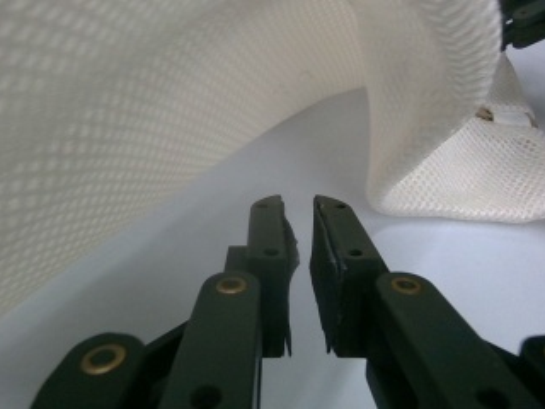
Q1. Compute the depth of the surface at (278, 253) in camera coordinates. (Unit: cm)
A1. about 7.7 cm

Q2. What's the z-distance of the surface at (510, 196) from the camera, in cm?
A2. about 21.6 cm

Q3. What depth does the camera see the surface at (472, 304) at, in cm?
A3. about 18.0 cm

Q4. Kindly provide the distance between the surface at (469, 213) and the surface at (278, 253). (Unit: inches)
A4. about 6.7 in

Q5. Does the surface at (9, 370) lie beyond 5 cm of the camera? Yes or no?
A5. yes

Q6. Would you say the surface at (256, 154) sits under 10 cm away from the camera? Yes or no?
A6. no

